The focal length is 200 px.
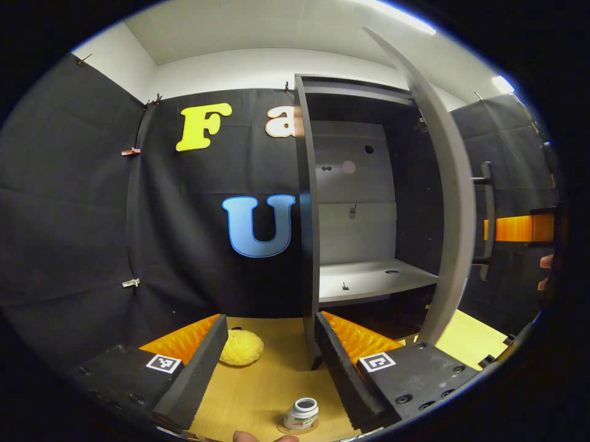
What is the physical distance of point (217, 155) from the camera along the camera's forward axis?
818 mm

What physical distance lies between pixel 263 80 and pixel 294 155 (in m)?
0.610

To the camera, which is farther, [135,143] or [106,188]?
[135,143]

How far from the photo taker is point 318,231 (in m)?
0.389

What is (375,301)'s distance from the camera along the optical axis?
2.267 ft

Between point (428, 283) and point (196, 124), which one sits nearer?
point (428, 283)

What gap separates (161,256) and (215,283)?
0.301m

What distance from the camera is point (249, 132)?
0.847 m

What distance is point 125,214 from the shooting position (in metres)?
0.664

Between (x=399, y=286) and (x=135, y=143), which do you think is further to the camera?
(x=135, y=143)

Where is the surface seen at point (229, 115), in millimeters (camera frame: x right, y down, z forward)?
(-314, -615, 829)

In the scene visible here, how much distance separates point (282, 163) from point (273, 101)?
43.5cm

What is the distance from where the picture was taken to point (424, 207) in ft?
1.674

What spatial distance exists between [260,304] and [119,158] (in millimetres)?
1068

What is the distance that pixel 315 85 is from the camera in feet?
1.330

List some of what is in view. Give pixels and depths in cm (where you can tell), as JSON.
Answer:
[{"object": "dark cabinet", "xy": [307, 215]}, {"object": "pale shelf", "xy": [369, 279], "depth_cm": 50.9}, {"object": "small white bottle", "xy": [302, 412]}]

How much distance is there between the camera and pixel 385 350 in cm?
8.3

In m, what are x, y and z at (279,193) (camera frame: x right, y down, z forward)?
(-0.066, -0.138, 0.864)
